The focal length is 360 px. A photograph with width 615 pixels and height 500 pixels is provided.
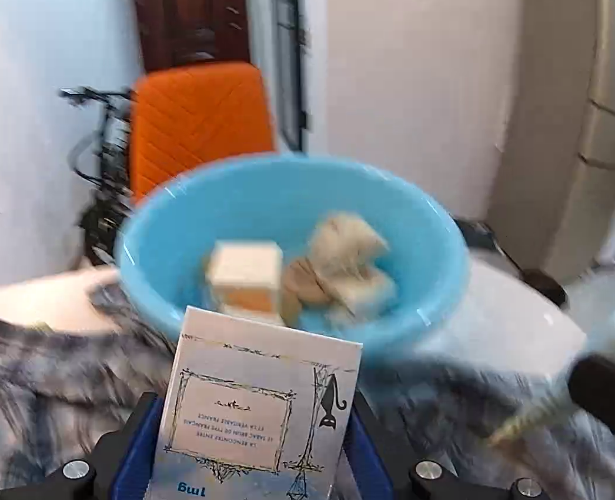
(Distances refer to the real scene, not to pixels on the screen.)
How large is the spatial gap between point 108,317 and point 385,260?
1.001 feet

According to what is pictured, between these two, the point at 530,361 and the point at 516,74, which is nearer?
the point at 530,361

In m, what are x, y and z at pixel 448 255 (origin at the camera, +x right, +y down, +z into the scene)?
(0.112, 0.001, 0.273)

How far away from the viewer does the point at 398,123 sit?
1450mm

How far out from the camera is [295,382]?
10.0 centimetres

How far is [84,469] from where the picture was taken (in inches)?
2.32

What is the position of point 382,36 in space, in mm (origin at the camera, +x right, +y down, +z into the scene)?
(317, -838, 1225)

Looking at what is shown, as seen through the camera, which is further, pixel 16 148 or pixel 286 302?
pixel 16 148

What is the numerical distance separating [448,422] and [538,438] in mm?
84

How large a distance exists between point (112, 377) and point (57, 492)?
239 millimetres

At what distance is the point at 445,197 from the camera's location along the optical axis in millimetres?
1717

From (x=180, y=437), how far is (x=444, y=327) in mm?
332

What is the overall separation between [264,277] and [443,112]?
57.91 inches

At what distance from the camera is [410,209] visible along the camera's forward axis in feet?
1.163

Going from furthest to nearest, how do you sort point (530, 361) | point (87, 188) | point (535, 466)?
point (87, 188) → point (530, 361) → point (535, 466)

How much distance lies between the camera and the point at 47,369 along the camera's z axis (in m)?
0.277

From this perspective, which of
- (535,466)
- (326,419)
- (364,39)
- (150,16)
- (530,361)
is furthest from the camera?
(150,16)

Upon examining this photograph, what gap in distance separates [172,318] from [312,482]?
14.2cm

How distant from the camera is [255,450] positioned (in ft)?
0.297

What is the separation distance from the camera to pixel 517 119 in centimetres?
144.1

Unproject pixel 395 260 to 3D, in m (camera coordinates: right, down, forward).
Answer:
(0.090, 0.009, 0.362)

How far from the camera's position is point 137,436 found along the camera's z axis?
0.078 m
